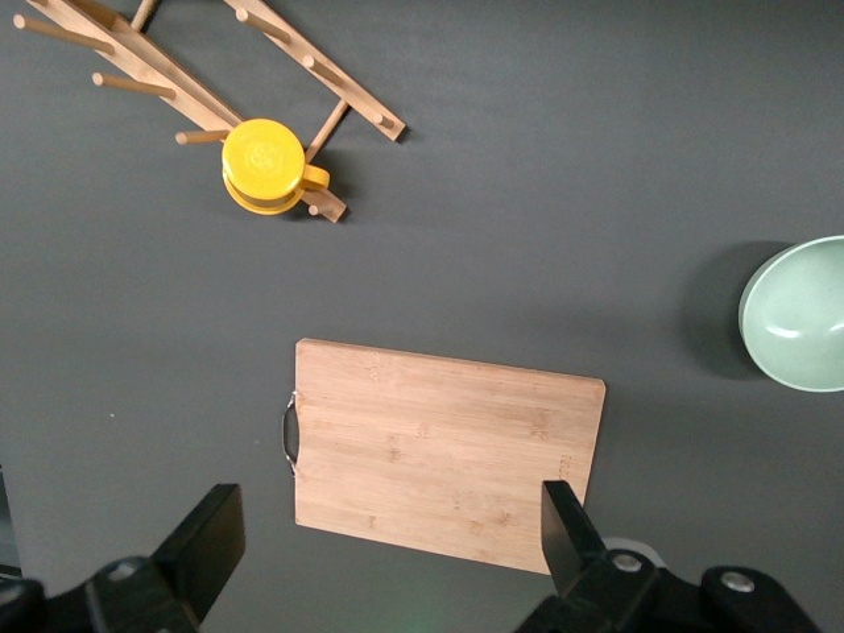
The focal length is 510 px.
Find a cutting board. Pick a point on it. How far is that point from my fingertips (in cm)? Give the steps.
Where the fingertips would meet: at (393, 515), depth ≈ 16.4 cm
Cutting board: at (429, 454), depth ≈ 56.6 cm
Forward = object depth - fingertip depth = 56.6 - 16.4 = 40.2 cm
Right of the fingertips ≈ 1.4 cm
Down from the fingertips ≈ 8.4 cm
Distance = √(forward² + right² + down²) = √(40.2² + 1.4² + 8.4²) = 41.1 cm
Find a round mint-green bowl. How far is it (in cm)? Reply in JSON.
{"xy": [793, 300], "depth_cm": 46.8}
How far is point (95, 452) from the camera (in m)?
0.673
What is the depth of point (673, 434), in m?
0.525
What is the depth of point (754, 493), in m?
0.525
